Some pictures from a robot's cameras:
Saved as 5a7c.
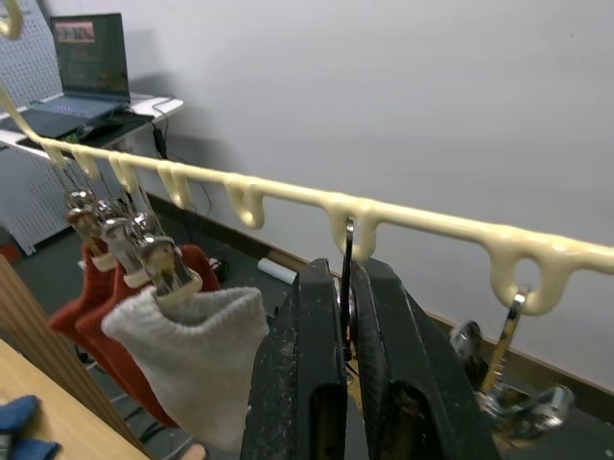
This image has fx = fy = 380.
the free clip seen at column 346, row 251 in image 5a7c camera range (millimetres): 99
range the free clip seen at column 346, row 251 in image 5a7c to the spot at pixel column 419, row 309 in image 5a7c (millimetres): 28
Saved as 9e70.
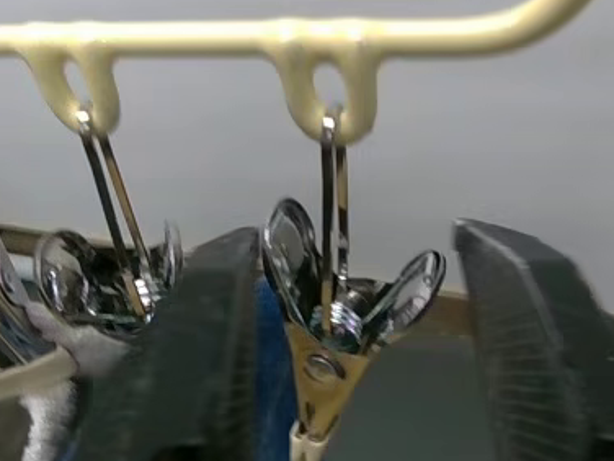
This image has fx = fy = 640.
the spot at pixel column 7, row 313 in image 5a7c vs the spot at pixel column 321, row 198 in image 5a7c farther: spot at pixel column 7, row 313 in image 5a7c
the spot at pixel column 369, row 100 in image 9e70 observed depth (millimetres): 132
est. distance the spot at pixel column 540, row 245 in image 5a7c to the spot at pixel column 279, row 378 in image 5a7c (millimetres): 66
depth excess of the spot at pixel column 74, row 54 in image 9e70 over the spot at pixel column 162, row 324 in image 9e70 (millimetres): 62
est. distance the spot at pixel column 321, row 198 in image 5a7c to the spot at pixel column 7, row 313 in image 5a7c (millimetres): 527
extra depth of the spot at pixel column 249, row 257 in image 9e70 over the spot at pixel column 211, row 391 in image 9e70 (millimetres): 23
